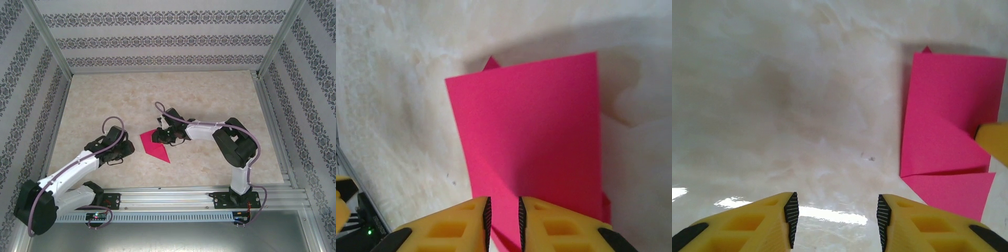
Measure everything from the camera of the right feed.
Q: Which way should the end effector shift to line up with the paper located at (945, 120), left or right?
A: Right.
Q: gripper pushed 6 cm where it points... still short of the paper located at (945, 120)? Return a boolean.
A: True
